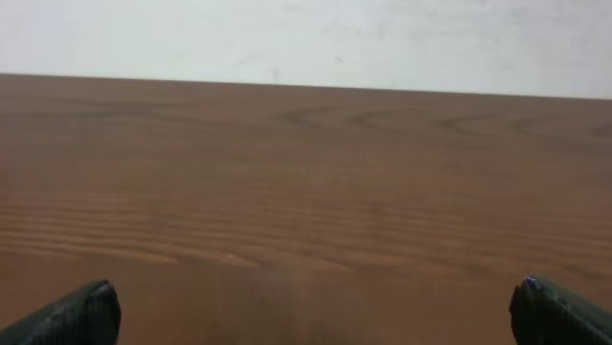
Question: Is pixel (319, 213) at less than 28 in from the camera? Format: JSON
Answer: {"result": true}

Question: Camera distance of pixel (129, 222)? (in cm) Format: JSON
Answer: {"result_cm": 36.1}

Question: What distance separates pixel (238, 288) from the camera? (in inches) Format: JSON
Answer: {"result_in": 12.1}

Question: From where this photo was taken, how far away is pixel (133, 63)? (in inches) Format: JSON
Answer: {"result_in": 23.5}

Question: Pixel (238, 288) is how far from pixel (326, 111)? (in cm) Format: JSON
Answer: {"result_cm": 29.2}

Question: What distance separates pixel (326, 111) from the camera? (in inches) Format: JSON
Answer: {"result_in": 21.2}

